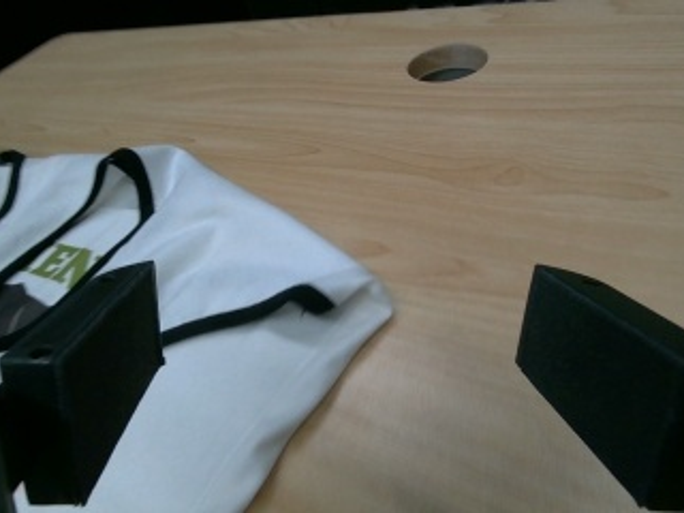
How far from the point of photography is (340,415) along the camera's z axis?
0.158m

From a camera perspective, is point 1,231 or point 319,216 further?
point 1,231

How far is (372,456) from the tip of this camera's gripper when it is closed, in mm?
67

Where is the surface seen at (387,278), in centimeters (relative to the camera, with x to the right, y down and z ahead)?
(1.8, 0.9, 19.5)

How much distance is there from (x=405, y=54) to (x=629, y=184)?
183mm

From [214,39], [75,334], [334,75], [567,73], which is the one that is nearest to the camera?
[75,334]

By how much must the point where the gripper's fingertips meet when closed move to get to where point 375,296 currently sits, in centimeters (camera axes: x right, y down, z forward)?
(1.5, 0.9, 6.9)

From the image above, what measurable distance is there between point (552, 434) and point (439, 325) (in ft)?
0.163

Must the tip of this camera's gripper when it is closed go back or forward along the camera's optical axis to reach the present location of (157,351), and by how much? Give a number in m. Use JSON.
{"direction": "back", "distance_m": 0.019}

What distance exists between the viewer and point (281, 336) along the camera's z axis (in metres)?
0.182

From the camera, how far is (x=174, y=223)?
0.230 meters

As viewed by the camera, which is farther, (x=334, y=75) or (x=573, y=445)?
(x=334, y=75)

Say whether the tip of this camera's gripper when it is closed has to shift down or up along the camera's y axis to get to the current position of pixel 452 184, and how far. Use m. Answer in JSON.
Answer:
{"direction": "up", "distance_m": 0.040}

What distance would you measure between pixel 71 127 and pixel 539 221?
36.7 centimetres

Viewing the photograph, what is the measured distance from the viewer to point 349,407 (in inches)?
6.28

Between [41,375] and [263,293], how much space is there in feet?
0.449

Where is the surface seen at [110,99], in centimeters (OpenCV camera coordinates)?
(-20.6, -14.0, 39.4)

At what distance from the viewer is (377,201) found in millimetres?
229

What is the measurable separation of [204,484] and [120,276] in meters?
0.093

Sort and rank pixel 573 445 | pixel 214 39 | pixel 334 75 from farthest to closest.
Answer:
pixel 214 39, pixel 334 75, pixel 573 445

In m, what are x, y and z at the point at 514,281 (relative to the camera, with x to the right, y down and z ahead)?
(0.064, 0.009, 0.182)

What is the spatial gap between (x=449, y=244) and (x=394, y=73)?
162 mm

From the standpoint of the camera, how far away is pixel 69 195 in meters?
0.286

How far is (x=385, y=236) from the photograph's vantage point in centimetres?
21.2

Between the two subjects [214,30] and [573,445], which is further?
[214,30]

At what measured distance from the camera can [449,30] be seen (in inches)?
13.35

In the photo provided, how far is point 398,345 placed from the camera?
0.567 ft
